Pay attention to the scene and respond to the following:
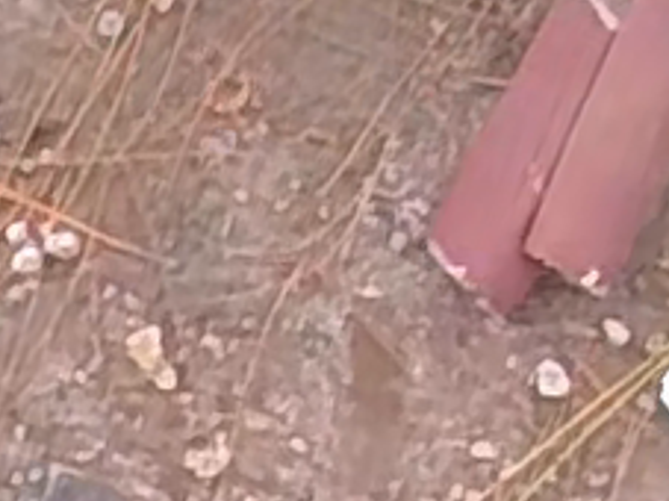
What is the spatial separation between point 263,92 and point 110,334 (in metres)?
0.103

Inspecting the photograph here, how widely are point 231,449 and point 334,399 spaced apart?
0.041 m

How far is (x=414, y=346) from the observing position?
645mm

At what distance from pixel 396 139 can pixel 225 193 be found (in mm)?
63

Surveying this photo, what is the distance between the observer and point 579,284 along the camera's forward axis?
0.610m

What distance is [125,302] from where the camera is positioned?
65.7 cm

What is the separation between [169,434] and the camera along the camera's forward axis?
658 mm

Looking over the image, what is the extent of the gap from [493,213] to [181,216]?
11.5 centimetres

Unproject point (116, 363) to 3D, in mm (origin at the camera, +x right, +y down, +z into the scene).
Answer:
(-78, 41, 659)

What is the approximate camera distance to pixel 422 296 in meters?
0.643

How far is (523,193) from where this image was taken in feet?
1.997

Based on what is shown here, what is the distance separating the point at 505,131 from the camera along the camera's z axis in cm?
61.5

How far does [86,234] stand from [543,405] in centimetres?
17.4

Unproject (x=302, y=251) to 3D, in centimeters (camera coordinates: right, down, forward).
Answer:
(-1.1, 0.1, 64.7)

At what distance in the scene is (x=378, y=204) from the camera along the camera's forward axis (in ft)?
2.110

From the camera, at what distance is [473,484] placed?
25.39 inches

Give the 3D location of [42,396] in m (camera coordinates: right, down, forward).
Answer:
(-0.106, 0.053, 0.665)

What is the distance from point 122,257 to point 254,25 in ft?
0.312
